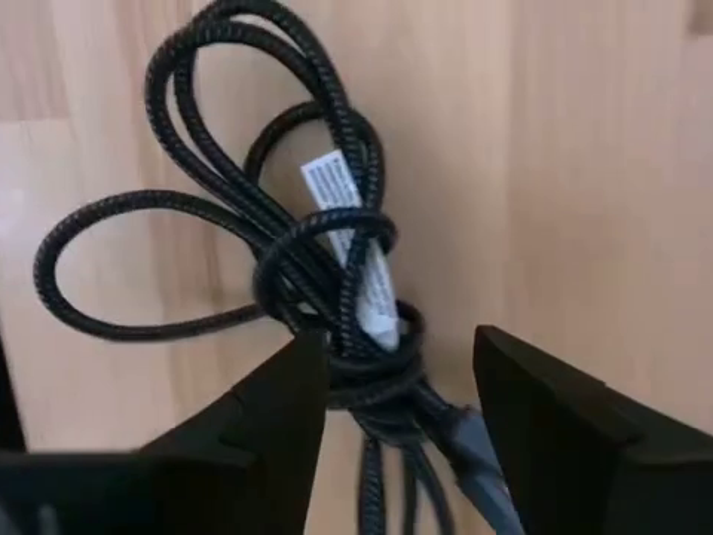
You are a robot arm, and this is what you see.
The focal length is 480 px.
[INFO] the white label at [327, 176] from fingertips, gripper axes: 2.0 centimeters left, then 3.5 centimeters up, then 2.8 centimeters forward
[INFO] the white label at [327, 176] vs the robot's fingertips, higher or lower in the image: higher
